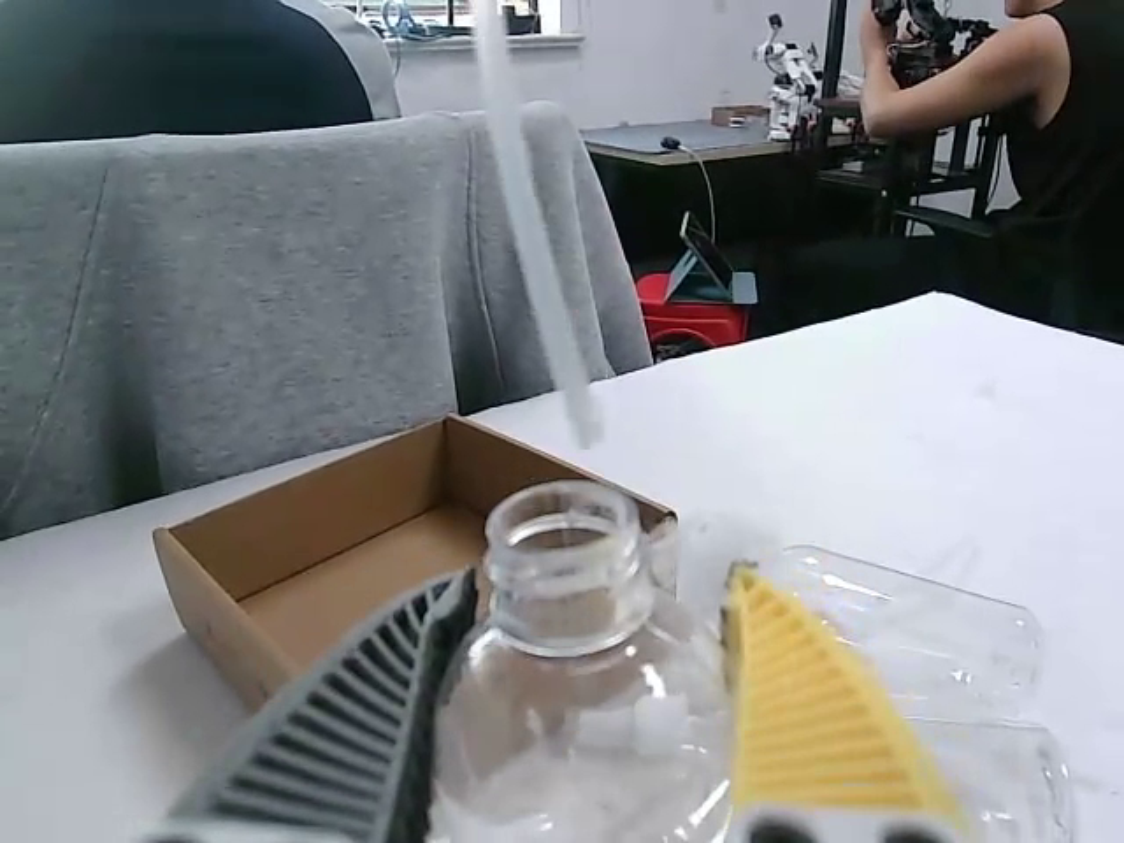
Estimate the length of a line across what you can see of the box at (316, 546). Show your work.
Real size ≈ 15.9 cm
Endpoints: (189, 630), (491, 432)
Apparent size = √((491 - 189)² + (630 - 432)²) = 361 px
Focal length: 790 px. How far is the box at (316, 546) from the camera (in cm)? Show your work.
Distance = focal length × real size / apparent size = 790 × 15.9 / 361 = 34.8 cm
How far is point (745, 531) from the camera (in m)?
0.381
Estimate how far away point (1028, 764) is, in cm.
25.5
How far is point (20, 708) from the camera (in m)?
0.307
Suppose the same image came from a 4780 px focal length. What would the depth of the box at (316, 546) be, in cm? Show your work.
Distance = focal length × real size / apparent size = 4780 × 15.9 / 361 = 210.5 cm
